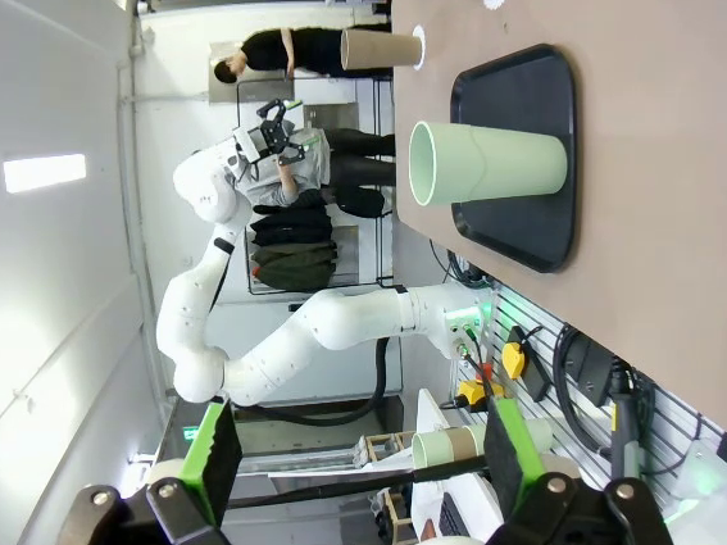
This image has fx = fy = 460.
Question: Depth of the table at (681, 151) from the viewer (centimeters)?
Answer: 30.3 centimeters.

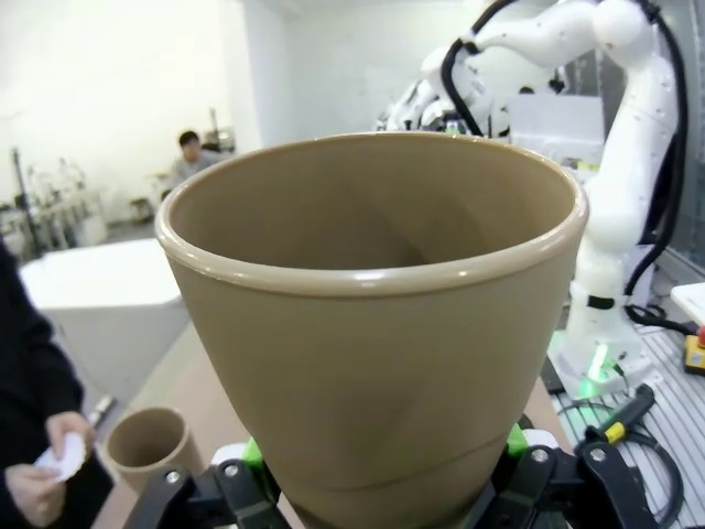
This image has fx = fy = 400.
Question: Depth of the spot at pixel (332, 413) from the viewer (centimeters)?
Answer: 6.3 centimeters.

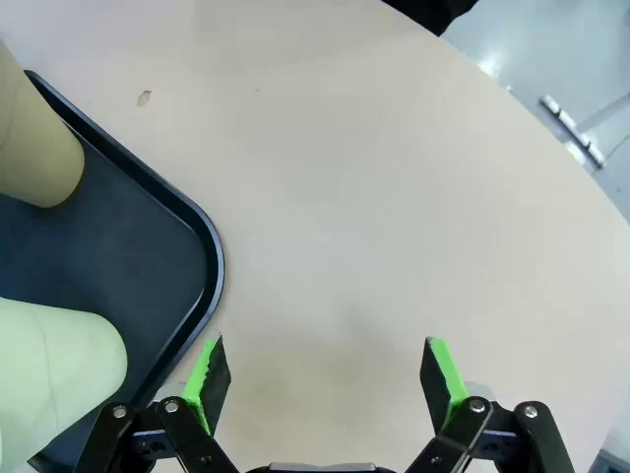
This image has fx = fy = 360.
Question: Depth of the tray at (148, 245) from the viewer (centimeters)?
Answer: 23.9 centimeters.

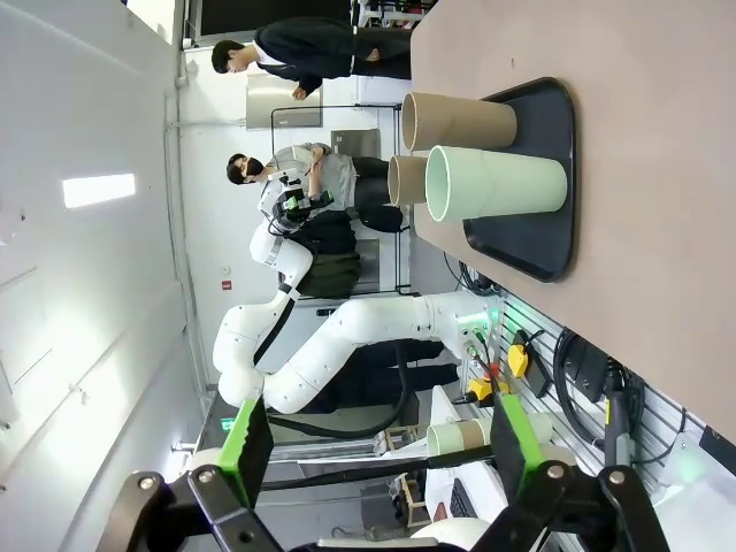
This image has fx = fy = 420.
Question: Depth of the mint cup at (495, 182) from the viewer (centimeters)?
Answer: 43.4 centimeters.

